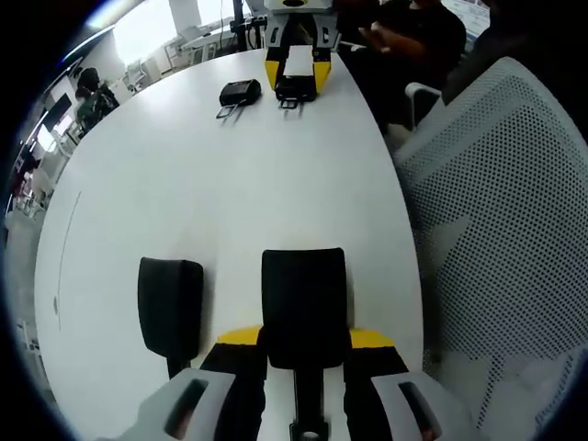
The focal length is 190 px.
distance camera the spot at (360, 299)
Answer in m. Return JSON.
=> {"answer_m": 0.130}
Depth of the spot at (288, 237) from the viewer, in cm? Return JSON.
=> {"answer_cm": 14.5}
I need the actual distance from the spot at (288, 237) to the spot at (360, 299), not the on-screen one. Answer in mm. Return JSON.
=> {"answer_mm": 70}
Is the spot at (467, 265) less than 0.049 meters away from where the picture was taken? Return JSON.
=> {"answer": false}
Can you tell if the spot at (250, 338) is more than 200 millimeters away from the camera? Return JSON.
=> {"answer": false}
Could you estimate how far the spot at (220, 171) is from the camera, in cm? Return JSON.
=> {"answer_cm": 16.7}
